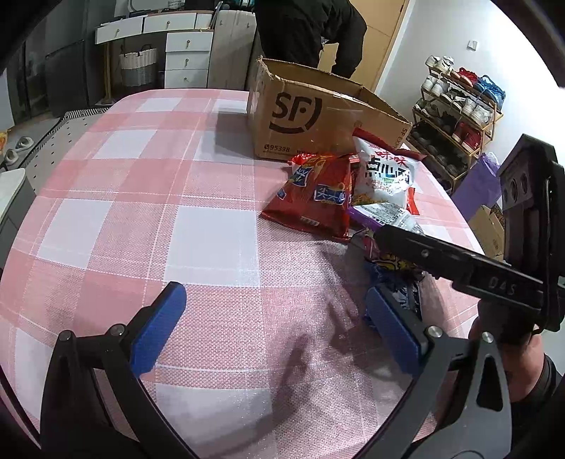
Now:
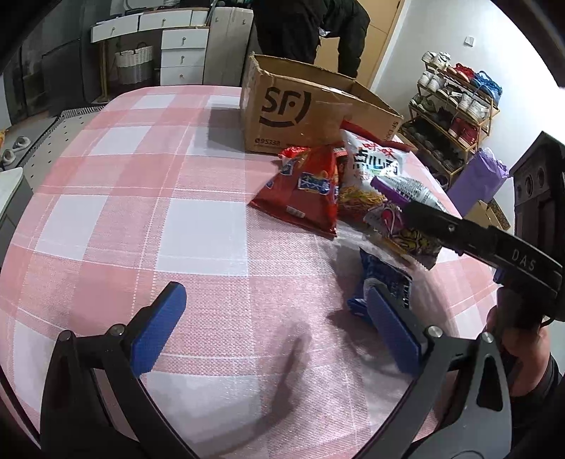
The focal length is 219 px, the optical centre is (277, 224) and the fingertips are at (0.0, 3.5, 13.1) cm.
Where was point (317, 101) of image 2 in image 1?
[328, 108]
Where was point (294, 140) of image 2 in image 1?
[304, 147]
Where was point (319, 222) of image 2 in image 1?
[332, 231]
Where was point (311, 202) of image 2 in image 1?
[326, 213]
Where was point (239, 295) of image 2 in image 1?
[251, 307]
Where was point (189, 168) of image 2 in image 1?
[197, 174]
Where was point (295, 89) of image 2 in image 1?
[306, 95]
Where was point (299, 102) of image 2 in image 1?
[310, 108]
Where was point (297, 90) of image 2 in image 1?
[308, 96]
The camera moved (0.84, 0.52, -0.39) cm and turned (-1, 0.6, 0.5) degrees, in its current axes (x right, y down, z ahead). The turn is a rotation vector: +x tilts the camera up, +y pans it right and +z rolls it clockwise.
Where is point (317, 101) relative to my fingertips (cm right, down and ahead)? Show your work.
In image 1: (328, 108)
Lens distortion: too large to triangulate
Depth ≈ 24.5 cm
Right of the camera ≈ 5.2 cm
Down from the camera ≈ -15.8 cm
From the fingertips = (right, down, depth) - fingertips = (5.2, -15.8, 24.5) - (0.0, 3.5, 13.1) = (5.2, -19.3, 11.4) cm
Would closing now pinch that exact spot? no
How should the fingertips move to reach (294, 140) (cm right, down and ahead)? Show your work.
In image 1: (304, 147)
Lens distortion: small
With the camera's turn undone = (304, 147) rotated by (1, -0.6, -0.5) degrees = (301, 143)
Shift in x = 301 - 294 = 7 px, too small to triangulate
Depth ≈ 29.1 cm
Right of the camera ≈ 2.5 cm
Down from the camera ≈ -11.9 cm
From the fingertips = (right, down, depth) - fingertips = (2.5, -11.9, 29.1) - (0.0, 3.5, 13.1) = (2.5, -15.4, 16.0) cm
Would closing now pinch that exact spot? no
